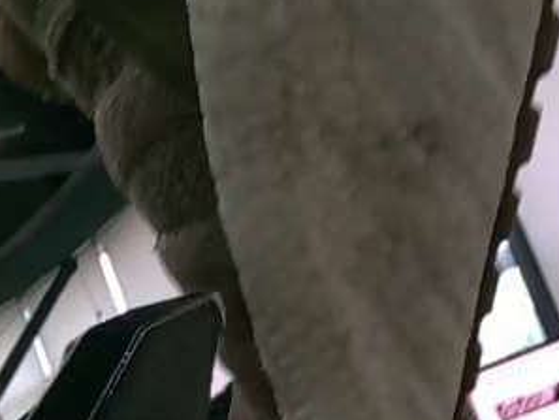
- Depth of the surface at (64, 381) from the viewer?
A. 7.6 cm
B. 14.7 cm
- A. 7.6 cm
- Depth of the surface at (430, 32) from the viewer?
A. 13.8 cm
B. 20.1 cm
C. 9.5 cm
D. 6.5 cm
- C. 9.5 cm
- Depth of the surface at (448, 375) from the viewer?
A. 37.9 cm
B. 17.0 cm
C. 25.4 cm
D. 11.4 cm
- D. 11.4 cm
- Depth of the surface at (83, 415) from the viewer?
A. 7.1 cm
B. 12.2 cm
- A. 7.1 cm
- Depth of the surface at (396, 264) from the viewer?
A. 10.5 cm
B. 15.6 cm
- A. 10.5 cm
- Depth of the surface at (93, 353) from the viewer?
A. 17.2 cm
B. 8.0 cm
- B. 8.0 cm
